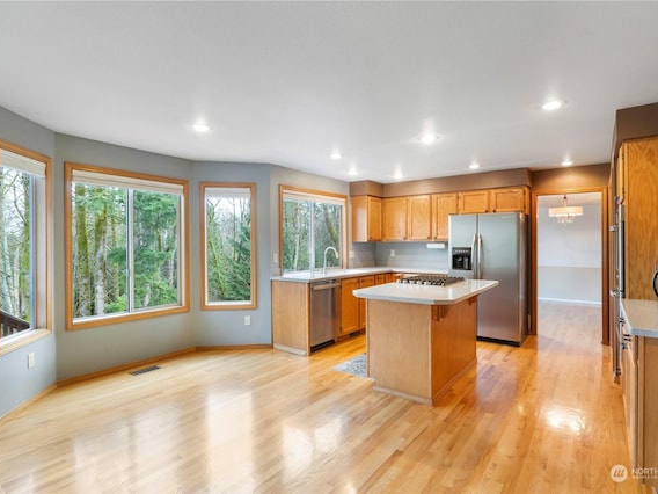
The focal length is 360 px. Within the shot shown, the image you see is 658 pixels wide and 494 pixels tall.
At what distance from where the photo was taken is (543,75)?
2.27 metres

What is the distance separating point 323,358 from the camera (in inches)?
168

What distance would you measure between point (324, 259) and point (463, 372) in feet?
8.39

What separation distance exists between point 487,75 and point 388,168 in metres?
2.86

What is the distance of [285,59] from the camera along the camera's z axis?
6.66 feet

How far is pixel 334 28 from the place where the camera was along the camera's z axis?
1739 mm

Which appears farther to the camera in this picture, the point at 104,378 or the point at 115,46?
the point at 104,378

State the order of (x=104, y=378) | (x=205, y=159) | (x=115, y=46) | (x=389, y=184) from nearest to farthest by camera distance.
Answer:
(x=115, y=46) → (x=104, y=378) → (x=205, y=159) → (x=389, y=184)

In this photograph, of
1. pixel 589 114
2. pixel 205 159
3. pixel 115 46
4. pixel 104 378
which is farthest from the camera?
pixel 205 159

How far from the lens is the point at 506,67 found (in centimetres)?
215

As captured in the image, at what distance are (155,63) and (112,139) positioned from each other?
6.27 ft

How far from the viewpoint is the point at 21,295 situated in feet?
10.2

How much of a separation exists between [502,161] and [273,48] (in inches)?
147

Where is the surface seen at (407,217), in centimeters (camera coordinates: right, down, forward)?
(132, -50, 608)

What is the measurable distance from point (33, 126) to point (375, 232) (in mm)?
4652

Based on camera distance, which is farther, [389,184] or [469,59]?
[389,184]

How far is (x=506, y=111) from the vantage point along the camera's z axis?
2.90 m

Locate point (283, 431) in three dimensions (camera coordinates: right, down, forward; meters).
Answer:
(-0.33, 1.32, 2.56)

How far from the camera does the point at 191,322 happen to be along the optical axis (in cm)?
448

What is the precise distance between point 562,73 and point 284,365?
3536 mm

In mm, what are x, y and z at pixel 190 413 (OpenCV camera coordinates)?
(-1098, 1319, 2846)

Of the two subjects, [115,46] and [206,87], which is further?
[206,87]

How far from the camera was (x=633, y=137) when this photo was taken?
2.76 m
